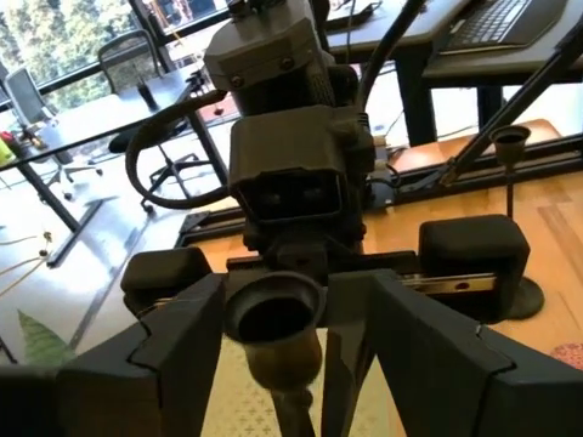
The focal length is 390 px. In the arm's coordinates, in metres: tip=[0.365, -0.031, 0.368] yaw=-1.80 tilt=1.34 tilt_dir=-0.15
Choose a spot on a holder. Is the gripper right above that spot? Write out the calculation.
Holder: pixel (277, 318)
Spot straight below the gripper: (308, 322)
Offset right in the image ≈ -0.009 m
Offset up in the image ≈ 0.004 m
Image right, in the arm's axes = (cos(yaw), sin(yaw)) = (cos(-1.80), sin(-1.80)) = (-0.227, -0.974)
Image up, in the arm's axes = (-sin(yaw), cos(yaw)) = (0.974, -0.227)
Move = offset right · image right + offset up · image up = -0.009 · (-0.227, -0.974) + 0.004 · (0.974, -0.227) = (0.006, 0.008) m
Target = tip + move = (0.365, -0.031) + (0.006, 0.008) = (0.371, -0.023) m
Length of the move = √(0.006² + 0.008²) = 0.010 m
Lined up (within 0.02 m)? 0.010 < 0.02, so yes
